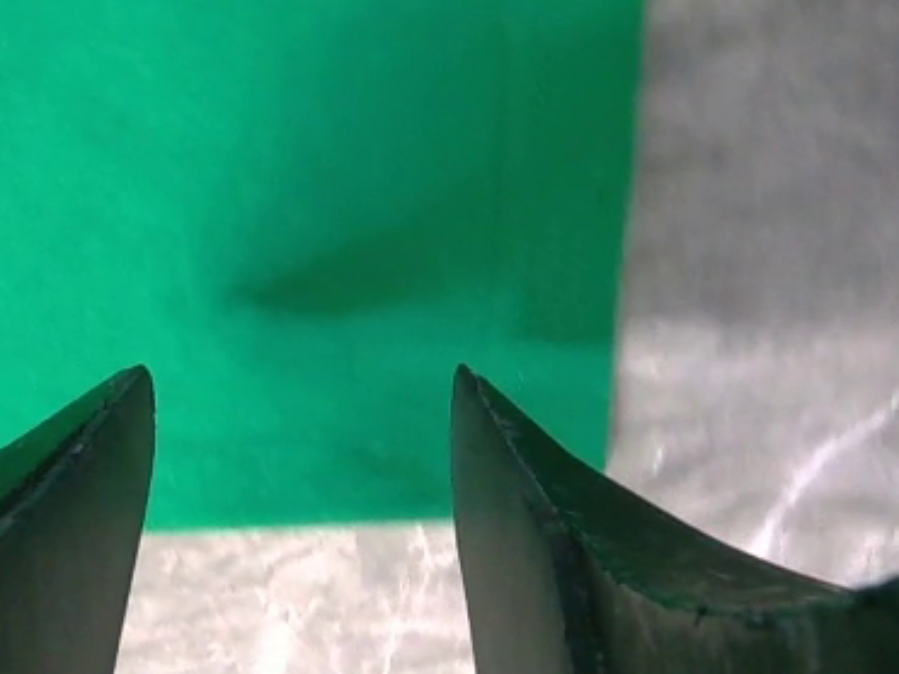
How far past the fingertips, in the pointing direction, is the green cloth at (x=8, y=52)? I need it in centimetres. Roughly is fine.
4 cm from the fingertips.
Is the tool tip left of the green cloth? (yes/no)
No.
